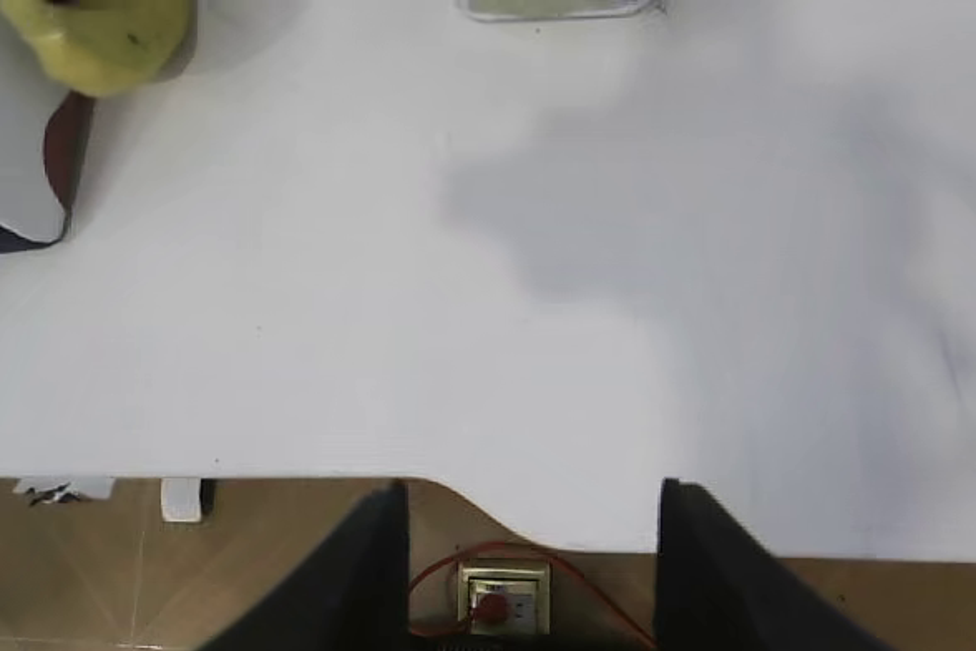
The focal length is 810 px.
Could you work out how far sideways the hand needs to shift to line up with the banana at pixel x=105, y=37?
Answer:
left: 14.9 cm
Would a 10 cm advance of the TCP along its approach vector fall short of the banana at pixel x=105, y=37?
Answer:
yes
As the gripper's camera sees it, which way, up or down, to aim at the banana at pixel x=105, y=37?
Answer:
up
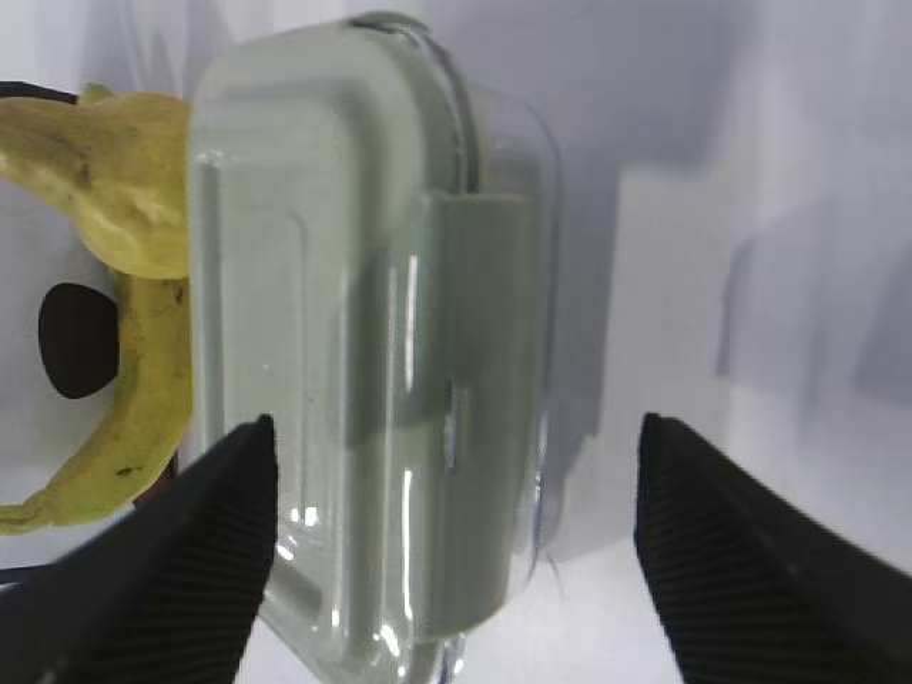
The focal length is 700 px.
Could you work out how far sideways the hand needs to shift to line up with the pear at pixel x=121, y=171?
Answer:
left: 11.2 cm
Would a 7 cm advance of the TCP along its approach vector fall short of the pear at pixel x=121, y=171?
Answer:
yes
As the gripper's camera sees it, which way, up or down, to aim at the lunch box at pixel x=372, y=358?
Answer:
up
